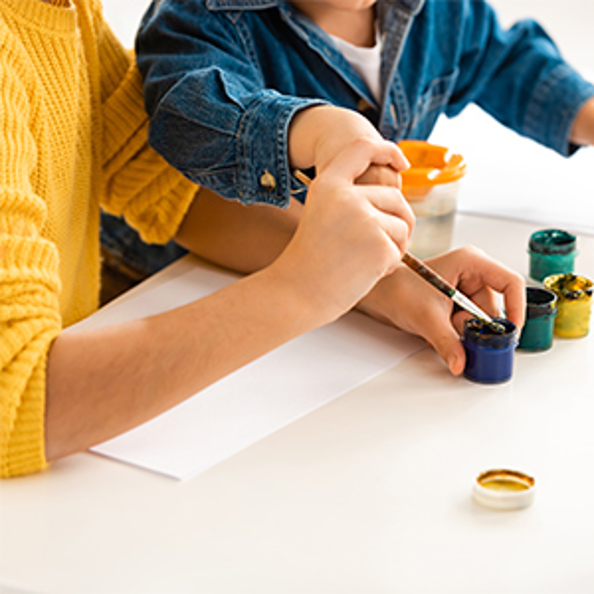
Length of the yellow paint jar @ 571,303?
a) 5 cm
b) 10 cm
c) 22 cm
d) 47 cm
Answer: a)
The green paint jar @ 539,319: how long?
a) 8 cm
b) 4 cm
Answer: b)
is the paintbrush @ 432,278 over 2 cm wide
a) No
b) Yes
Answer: a)
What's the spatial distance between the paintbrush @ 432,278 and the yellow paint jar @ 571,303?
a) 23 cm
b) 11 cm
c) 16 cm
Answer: b)
